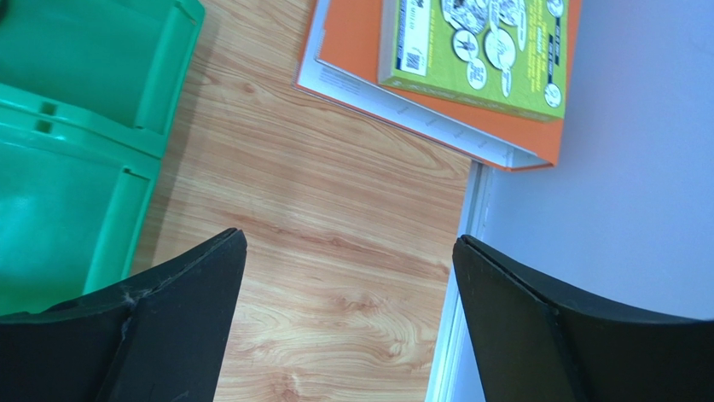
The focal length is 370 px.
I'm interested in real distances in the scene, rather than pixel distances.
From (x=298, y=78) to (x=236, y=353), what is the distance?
9.82 inches

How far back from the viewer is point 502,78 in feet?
1.093

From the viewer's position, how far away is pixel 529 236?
1.413 feet

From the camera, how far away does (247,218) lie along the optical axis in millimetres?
317

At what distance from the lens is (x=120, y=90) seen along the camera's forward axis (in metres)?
0.273

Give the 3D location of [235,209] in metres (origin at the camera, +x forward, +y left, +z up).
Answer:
(0.312, 0.104, -0.007)

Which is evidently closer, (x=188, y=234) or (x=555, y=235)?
(x=188, y=234)

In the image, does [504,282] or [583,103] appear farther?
[583,103]

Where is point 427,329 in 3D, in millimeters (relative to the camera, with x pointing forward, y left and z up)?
(402, -77, -139)

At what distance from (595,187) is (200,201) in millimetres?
383

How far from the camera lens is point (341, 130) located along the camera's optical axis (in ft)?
1.179

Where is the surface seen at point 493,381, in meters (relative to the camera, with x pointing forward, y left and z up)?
(0.109, -0.040, -0.053)

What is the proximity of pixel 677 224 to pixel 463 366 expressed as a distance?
0.844ft

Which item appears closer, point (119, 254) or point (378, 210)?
point (119, 254)

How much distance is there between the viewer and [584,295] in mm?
85

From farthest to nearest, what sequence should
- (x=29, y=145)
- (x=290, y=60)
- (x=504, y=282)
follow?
1. (x=290, y=60)
2. (x=29, y=145)
3. (x=504, y=282)

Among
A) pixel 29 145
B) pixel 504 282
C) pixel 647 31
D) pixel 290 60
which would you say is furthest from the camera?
pixel 647 31

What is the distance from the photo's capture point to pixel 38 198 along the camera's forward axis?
0.821 feet

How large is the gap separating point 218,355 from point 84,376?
6.4cm

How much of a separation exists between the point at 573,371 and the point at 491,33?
1.068ft

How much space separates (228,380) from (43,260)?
0.165 metres

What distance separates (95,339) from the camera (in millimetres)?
63

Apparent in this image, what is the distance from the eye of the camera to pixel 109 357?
67 millimetres
